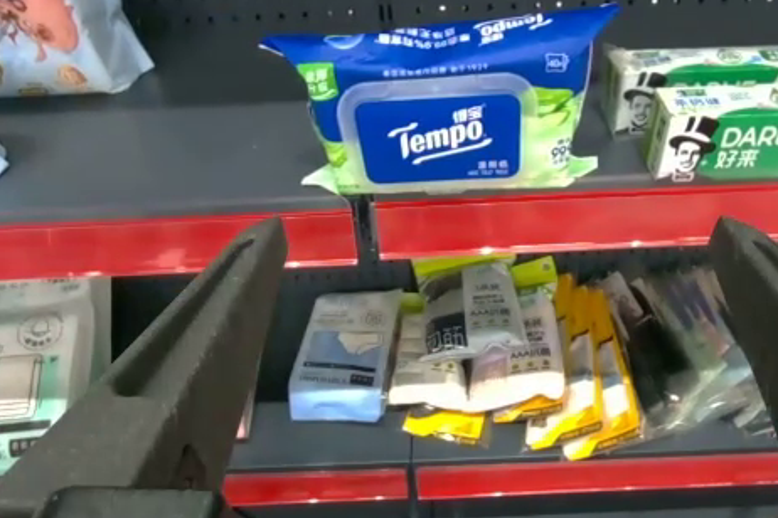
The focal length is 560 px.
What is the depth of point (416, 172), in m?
0.348
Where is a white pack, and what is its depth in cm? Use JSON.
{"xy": [9, 372], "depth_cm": 70.8}
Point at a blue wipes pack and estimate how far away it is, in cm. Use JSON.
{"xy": [447, 105], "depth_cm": 31.8}
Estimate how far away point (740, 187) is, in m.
0.369
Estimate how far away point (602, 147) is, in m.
0.392
